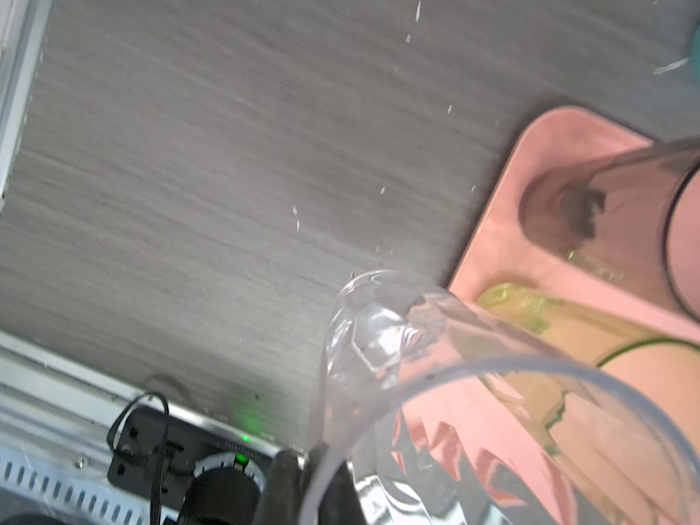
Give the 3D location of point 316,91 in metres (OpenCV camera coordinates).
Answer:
(-0.026, -0.118, 0.282)

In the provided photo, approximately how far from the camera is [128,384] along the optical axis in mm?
307

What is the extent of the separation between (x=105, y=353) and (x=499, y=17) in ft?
1.27

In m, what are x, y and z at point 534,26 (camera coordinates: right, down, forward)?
(0.128, -0.157, 0.289)

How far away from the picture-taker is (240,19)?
0.878 feet

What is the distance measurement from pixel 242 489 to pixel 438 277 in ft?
0.73

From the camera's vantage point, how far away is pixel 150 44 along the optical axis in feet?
0.87

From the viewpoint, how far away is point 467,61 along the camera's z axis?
0.947 feet

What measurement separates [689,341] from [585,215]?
0.07m

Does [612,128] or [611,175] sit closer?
[611,175]

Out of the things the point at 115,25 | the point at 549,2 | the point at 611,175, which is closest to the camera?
the point at 611,175

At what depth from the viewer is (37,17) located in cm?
27.0

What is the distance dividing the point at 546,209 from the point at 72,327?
366 millimetres

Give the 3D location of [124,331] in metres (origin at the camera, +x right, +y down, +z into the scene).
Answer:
(-0.186, 0.053, 0.300)

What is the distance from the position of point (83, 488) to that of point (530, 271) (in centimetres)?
40.8

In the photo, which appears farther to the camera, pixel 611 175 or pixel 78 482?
pixel 78 482

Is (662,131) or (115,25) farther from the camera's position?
(662,131)

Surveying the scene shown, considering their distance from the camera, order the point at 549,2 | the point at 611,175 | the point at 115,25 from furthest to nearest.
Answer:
the point at 549,2, the point at 115,25, the point at 611,175

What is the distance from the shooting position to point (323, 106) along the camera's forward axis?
284 millimetres

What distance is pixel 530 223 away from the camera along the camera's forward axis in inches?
11.67

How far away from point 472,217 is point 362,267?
9.1 centimetres

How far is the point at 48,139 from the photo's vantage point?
0.27 metres

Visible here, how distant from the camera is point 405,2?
277 mm
